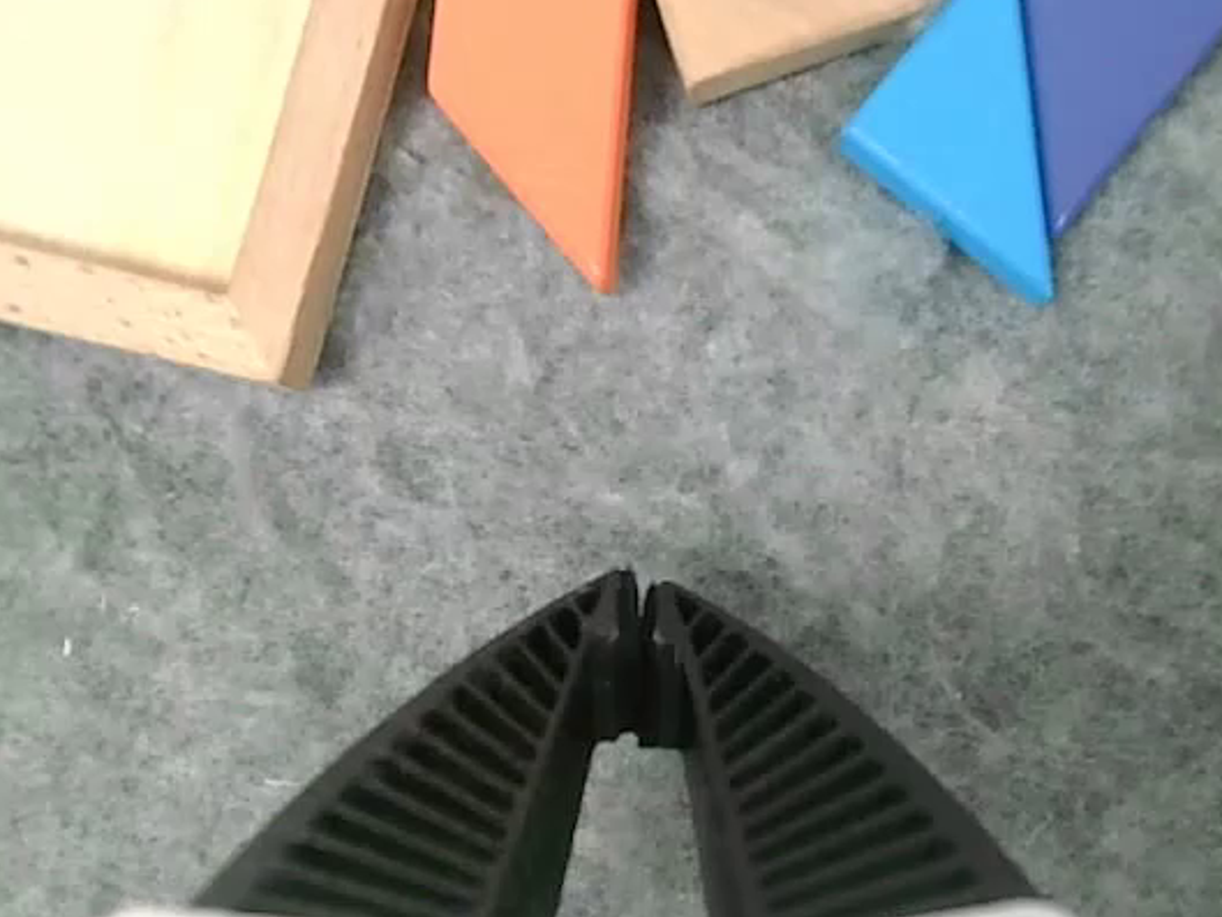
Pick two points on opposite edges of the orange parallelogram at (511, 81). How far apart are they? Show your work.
Physical size ≈ 2.6 cm
Edge pixels: (428, 76), (628, 90)
Size in pixels = √((628 - 428)² + (90 - 76)²) = 200 px
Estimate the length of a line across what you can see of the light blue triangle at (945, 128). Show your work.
Physical size ≈ 2.4 cm
Edge pixels: (841, 141), (1033, 118)
Size in pixels = √((1033 - 841)² + (141 - 118)²) = 193 px
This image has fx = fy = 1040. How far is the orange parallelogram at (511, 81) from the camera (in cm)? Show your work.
Distance = focal length · physical size / size in pixels = 1040 · 2.6 / 200 = 13.5 cm
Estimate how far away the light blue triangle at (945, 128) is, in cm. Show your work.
Distance = focal length · physical size / size in pixels = 1040 · 2.4 / 193 = 12.9 cm
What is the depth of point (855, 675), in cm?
13.5
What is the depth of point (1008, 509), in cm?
13.6
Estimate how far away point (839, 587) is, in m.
0.14
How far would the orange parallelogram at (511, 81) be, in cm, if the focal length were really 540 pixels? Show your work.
Distance = focal length · physical size / size in pixels = 540 · 2.6 / 200 = 7.0 cm
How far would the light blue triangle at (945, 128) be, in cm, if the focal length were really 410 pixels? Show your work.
Distance = focal length · physical size / size in pixels = 410 · 2.4 / 193 = 5.1 cm
